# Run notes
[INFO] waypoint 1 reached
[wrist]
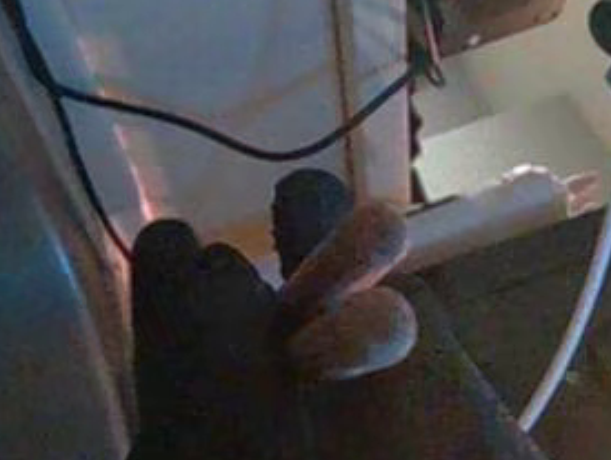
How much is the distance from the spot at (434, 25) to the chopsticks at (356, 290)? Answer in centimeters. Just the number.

56.8

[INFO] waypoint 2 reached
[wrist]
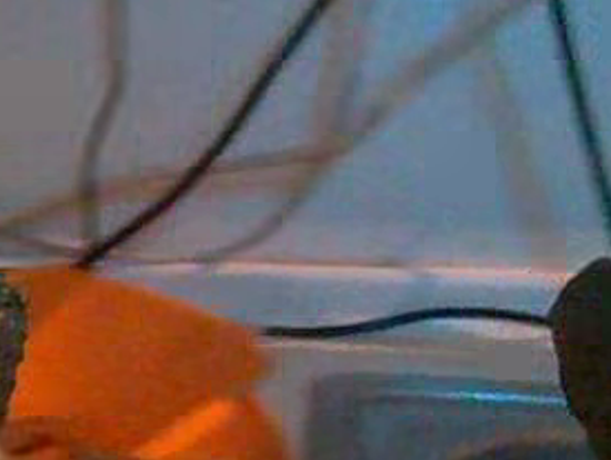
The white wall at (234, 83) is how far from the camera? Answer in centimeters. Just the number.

44.4

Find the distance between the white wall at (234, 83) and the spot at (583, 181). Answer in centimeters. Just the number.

17.5

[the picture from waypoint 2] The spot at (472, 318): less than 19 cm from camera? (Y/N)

N

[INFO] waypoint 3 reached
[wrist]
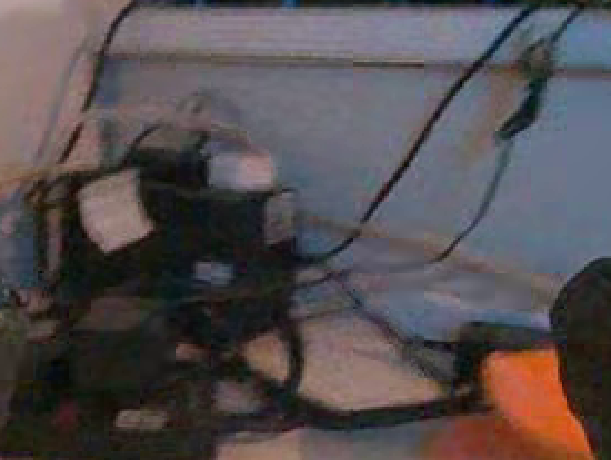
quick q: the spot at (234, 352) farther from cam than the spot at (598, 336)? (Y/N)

Y

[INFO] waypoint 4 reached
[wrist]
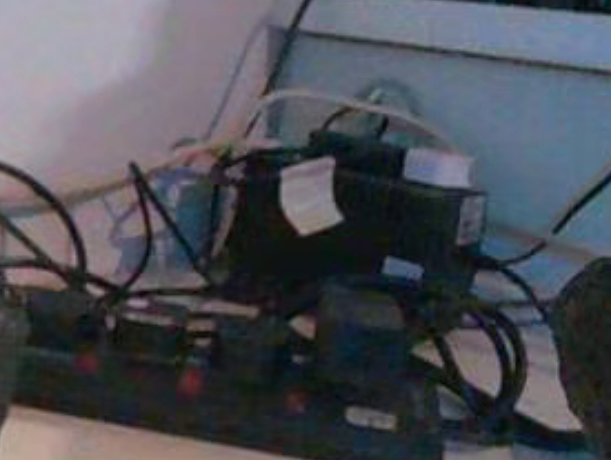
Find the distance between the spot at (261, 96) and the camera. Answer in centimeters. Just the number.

75.8

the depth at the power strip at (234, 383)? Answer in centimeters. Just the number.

43.4

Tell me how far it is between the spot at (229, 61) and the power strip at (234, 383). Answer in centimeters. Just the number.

34.8

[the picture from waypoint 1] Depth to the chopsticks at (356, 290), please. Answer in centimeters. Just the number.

7.4

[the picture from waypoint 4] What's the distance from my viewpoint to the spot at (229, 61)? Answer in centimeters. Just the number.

71.2

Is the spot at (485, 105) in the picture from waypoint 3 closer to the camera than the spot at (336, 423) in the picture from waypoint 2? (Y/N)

N

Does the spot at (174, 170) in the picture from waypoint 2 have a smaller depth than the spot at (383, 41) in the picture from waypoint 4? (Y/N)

Y

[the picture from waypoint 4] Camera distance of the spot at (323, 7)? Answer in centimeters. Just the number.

72.0

